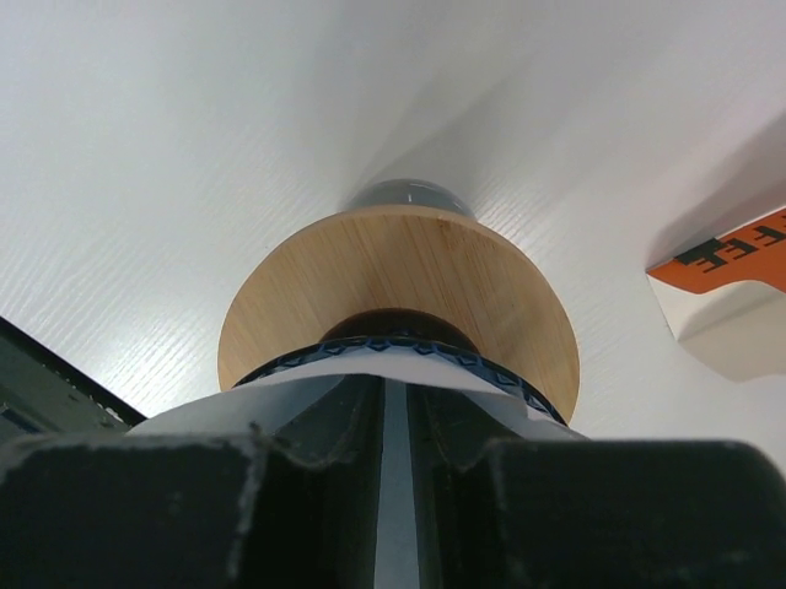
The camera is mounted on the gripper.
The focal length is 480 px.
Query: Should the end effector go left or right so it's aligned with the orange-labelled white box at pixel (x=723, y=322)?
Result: right
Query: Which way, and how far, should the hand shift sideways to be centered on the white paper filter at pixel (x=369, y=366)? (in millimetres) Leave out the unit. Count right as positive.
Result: -5
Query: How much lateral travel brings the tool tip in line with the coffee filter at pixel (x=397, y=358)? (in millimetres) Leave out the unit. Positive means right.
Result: 1
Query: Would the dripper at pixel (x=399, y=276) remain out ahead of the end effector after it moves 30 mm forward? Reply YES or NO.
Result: NO
